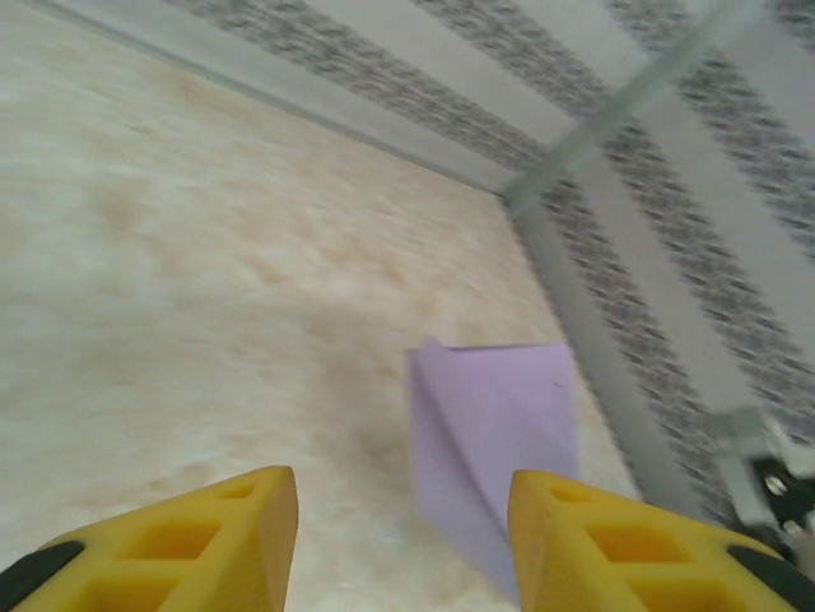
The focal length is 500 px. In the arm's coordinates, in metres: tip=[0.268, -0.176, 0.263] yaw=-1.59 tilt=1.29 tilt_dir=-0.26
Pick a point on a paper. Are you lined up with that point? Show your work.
Paper: pixel (493, 417)
Going straight down, the gripper lands: below the image
Error right in the image: about 0.121 m
Error up in the image: about 0.095 m
Image right, in the arm's axes = (cos(yaw), sin(yaw)) = (cos(-1.59), sin(-1.59)) = (-0.019, -1.000)
Image up, in the arm's axes = (-sin(yaw), cos(yaw)) = (1.000, -0.019)
Move = error right * image right + error up * image up = 0.121 * (-0.019, -1.000) + 0.095 * (1.000, -0.019) = (0.093, -0.123) m
New position = tip + move = (0.268, -0.176) + (0.093, -0.123) = (0.361, -0.299) m
Length of the move = sqrt(0.093^2 + (-0.123)^2) = 0.154 m
Lined up (within 0.02 m)? 0.154 >= 0.02, so no
